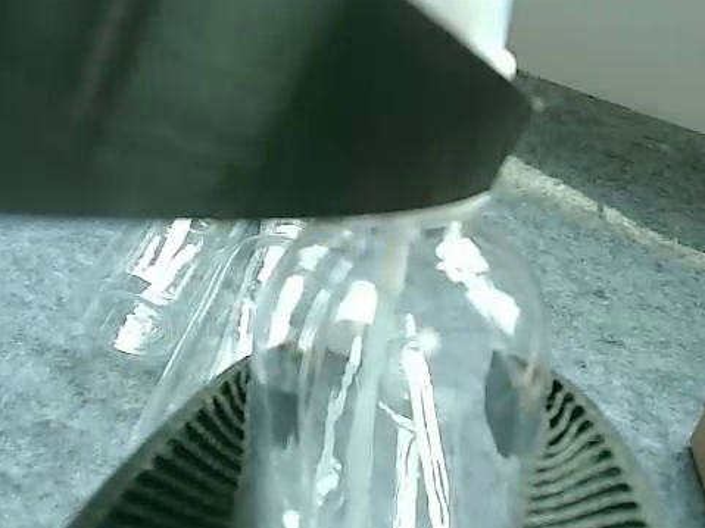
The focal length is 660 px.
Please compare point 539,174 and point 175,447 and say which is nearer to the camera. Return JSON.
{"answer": "point 175,447"}
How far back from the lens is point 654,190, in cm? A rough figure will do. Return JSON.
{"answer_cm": 35}
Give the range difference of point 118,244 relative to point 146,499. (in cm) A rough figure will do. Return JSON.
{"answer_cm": 20}
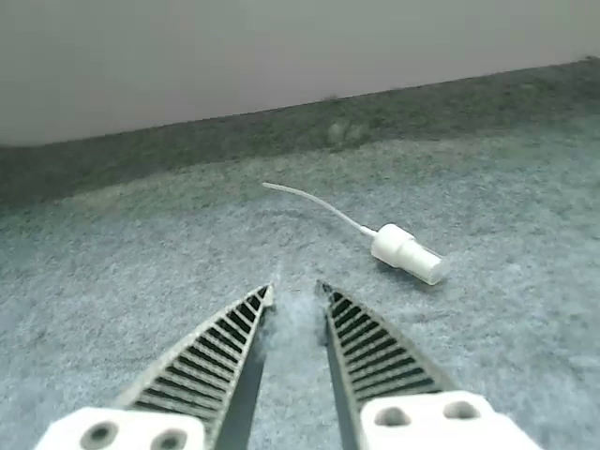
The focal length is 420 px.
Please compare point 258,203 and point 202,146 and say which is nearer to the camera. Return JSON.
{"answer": "point 258,203"}
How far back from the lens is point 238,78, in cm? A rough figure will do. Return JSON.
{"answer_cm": 44}
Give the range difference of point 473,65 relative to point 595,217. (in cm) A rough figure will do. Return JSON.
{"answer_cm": 16}
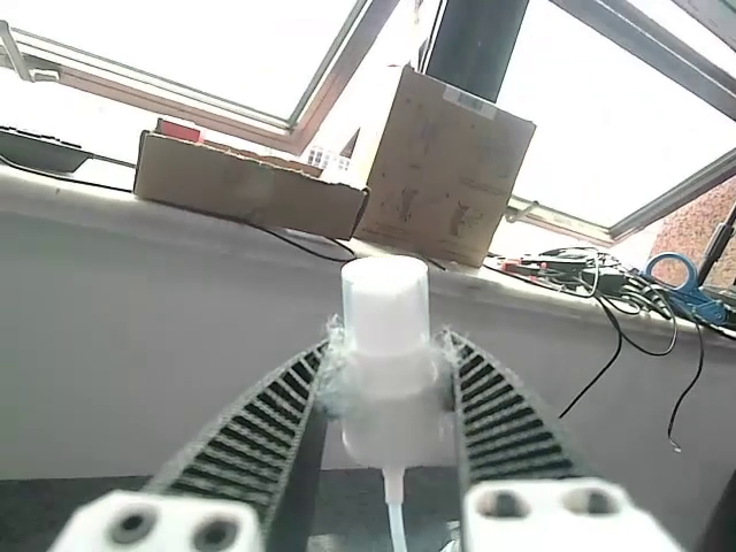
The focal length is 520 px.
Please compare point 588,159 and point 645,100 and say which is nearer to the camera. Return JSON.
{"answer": "point 645,100"}
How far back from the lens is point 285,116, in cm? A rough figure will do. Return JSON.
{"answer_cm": 88}
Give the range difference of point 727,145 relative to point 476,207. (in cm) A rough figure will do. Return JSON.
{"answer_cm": 44}
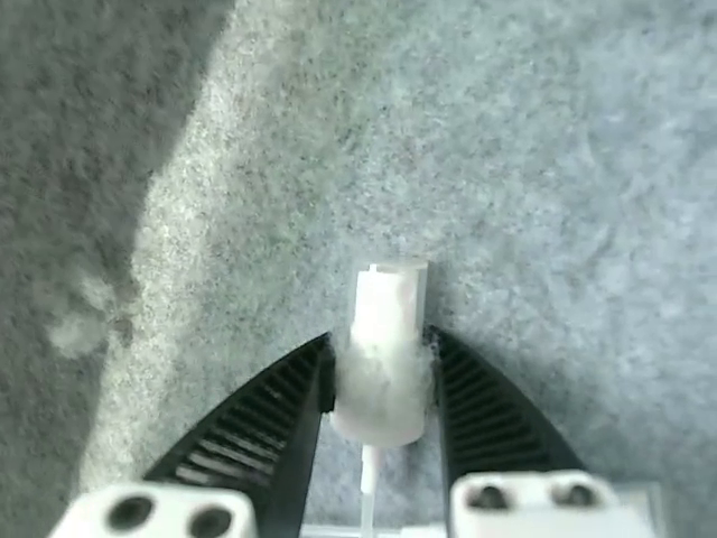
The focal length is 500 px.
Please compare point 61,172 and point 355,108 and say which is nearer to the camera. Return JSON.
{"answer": "point 355,108"}
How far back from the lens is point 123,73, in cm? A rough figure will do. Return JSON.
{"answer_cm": 14}
